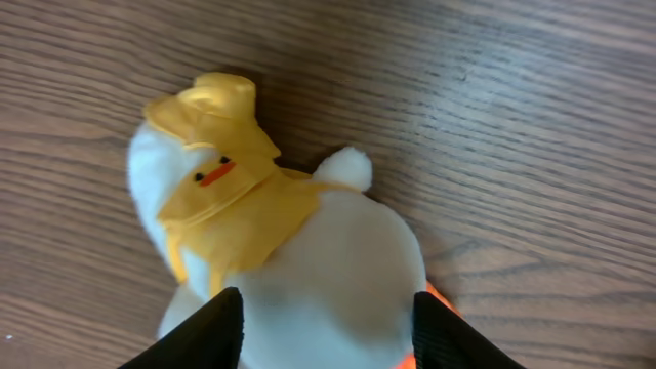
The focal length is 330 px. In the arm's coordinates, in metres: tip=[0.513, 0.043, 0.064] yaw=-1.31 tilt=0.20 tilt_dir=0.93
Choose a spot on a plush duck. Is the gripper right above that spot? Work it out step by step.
Plush duck: at (262, 229)
Where the gripper would land: (325, 303)
Offset right in the image: about -0.021 m
Offset up in the image: about 0.018 m
Image right, in the arm's axes = (cos(yaw), sin(yaw)) = (cos(-1.31), sin(-1.31)) = (0.258, -0.966)
Image up, in the arm's axes = (-sin(yaw), cos(yaw)) = (0.966, 0.258)
Move = offset right * image right + offset up * image up = -0.021 * (0.258, -0.966) + 0.018 * (0.966, 0.258) = (0.012, 0.025) m
Goal = tip + move = (0.513, 0.043) + (0.012, 0.025) = (0.525, 0.068) m
Distance to move = sqrt(0.012^2 + 0.025^2) = 0.028 m
Lined up (within 0.02 m)? 0.028 >= 0.02, so no
